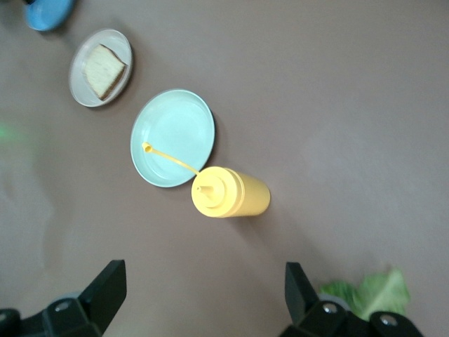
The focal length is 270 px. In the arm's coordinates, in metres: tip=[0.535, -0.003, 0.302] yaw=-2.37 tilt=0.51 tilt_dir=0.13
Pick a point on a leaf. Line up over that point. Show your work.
Leaf: pixel (382, 291)
Spot straight below the gripper: (294, 236)
Gap right in the picture ≈ 0.118 m
Gap up in the picture ≈ -0.071 m
Picture right, in the arm's axes = (cos(yaw), sin(yaw)) = (cos(-2.37), sin(-2.37)) = (-0.717, -0.697)
Picture up, in the arm's axes = (-sin(yaw), cos(yaw)) = (0.697, -0.717)
Move = gap right · picture right + gap up · picture up = 0.118 · (-0.717, -0.697) + (-0.071) · (0.697, -0.717) = (-0.134, -0.031) m
New position = tip + move = (0.535, -0.003) + (-0.134, -0.031) = (0.401, -0.034) m
Distance to move = √((-0.134)² + (-0.031)²) = 0.138 m
Lined up to begin with (within 0.02 m)? 0.138 ≥ 0.02, so no
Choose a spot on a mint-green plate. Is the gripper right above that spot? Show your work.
Mint-green plate: pixel (175, 122)
Spot straight below the gripper: (294, 236)
Gap right in the picture ≈ -0.229 m
Gap up in the picture ≈ 0.226 m
Picture right, in the arm's axes = (cos(yaw), sin(yaw)) = (cos(-2.37), sin(-2.37)) = (-0.717, -0.697)
Picture up, in the arm's axes = (-sin(yaw), cos(yaw)) = (0.697, -0.717)
Move = gap right · picture right + gap up · picture up = -0.229 · (-0.717, -0.697) + 0.226 · (0.697, -0.717) = (0.322, -0.002) m
New position = tip + move = (0.535, -0.003) + (0.322, -0.002) = (0.857, -0.005) m
Distance to move = √(0.322² + (-0.002)²) = 0.322 m
Lined up (within 0.02 m)? 0.322 ≥ 0.02, so no
